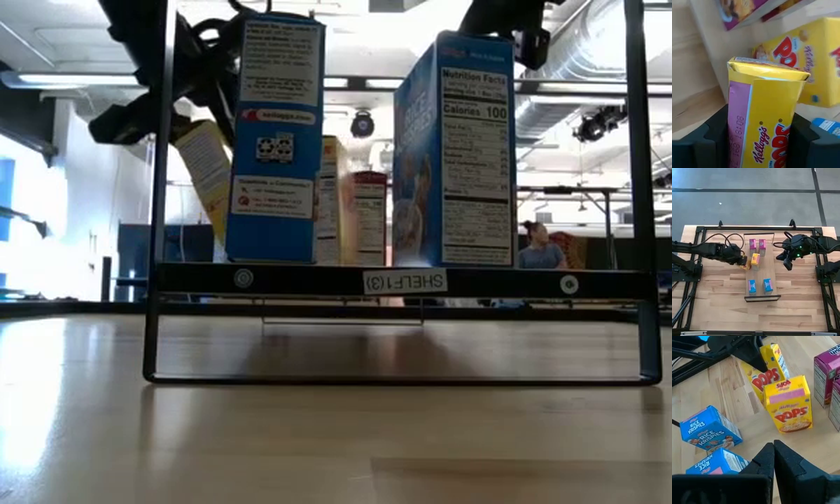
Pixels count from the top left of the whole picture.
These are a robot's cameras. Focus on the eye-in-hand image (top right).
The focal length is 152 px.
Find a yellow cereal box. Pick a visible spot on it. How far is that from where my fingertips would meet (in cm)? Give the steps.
Where the fingertips would meet: pixel (755, 111), depth ≈ 11.0 cm
Yellow cereal box: pixel (761, 116), depth ≈ 6.9 cm
Forward = object depth - fingertip depth = 6.9 - 11.0 = -4.1 cm
Right of the fingertips ≈ -0.1 cm
Down from the fingertips ≈ -0.5 cm
Straight-line distance = √(forward² + right² + down²) = √((-4.1)² + (-0.1)² + (-0.5)²) = 4.1 cm
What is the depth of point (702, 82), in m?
0.238
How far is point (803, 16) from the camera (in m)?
0.271
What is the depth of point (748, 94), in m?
0.069
